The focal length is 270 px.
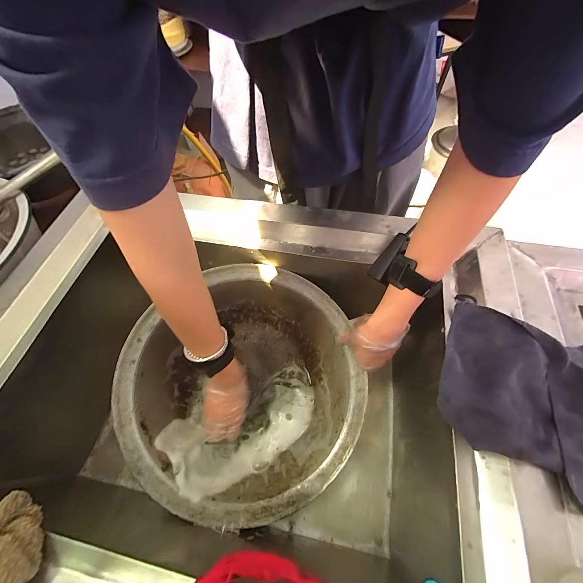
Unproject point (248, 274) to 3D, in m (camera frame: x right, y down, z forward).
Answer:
(-0.072, -0.028, 0.459)

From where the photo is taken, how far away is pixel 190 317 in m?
0.31

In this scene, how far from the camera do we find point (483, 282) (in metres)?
0.36

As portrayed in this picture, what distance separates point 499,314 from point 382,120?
310mm

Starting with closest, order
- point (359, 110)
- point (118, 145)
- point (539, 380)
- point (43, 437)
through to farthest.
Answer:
point (118, 145)
point (539, 380)
point (359, 110)
point (43, 437)

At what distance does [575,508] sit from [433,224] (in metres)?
0.28

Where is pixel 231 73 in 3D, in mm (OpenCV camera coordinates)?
(-80, -294, 368)

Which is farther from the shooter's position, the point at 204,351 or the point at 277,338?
the point at 277,338

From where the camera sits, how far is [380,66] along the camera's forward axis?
338 millimetres

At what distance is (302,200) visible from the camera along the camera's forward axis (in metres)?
0.51

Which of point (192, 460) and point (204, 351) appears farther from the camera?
point (192, 460)

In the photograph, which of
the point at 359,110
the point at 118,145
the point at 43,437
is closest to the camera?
the point at 118,145

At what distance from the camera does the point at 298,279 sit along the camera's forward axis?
46.5cm

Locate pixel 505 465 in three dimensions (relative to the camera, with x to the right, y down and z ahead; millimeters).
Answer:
(206, 168, 263)

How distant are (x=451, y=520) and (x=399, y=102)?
20.02 inches

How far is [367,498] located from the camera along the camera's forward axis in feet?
1.47

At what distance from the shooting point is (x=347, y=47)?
30.3 centimetres

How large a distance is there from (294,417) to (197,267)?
35.0cm

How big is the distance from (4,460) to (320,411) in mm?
448

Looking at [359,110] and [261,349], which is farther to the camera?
[261,349]

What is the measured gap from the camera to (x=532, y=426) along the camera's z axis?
0.26 meters

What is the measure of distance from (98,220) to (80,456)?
40.2 centimetres

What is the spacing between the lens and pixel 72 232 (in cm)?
44.3
